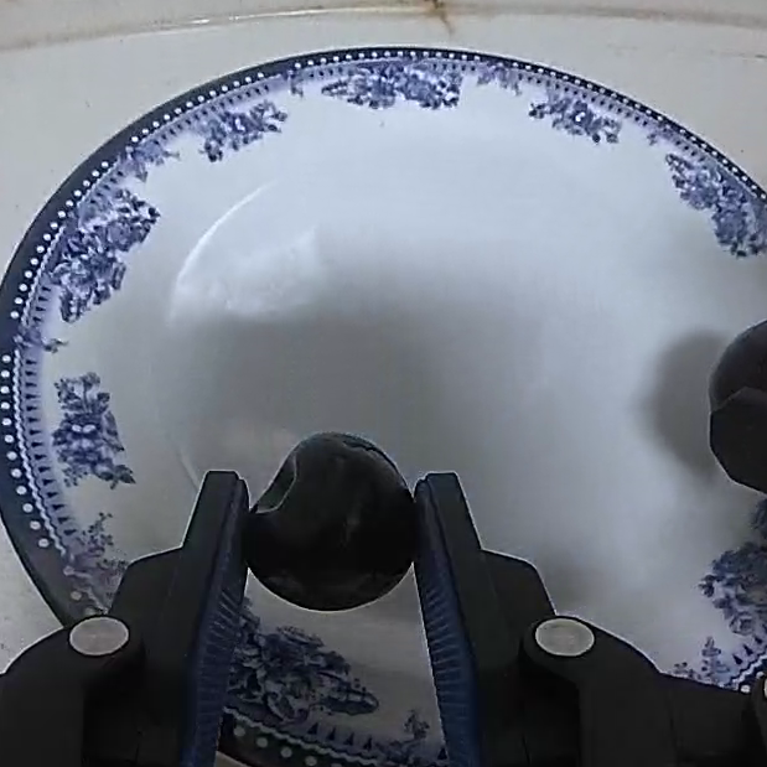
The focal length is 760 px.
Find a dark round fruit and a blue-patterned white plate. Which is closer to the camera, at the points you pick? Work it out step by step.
Dark round fruit: at (327, 542), depth: about 10.8 cm
Blue-patterned white plate: at (472, 262), depth: about 19.9 cm
Compare the depths: 10.8 < 19.9
Closer: dark round fruit
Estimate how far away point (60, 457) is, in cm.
15.0
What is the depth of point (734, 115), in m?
0.25
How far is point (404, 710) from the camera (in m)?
0.12
